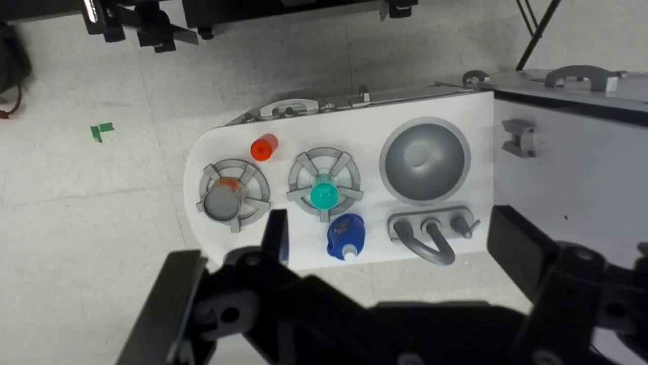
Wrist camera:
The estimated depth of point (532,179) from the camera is 546 mm.
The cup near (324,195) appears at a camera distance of 650 mm.
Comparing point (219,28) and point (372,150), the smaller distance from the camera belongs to point (372,150).
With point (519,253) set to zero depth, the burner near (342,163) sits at 521 mm.
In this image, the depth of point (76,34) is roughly 1059 mm.
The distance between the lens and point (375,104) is 681 mm.
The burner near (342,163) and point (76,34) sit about 925 mm from each other.
